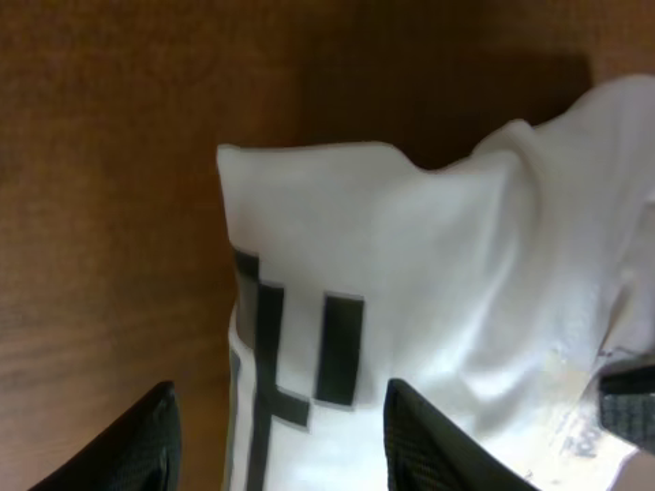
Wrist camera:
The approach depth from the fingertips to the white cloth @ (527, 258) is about 0.05 m.
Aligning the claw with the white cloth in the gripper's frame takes 0.07 m to the right and 0.01 m up.
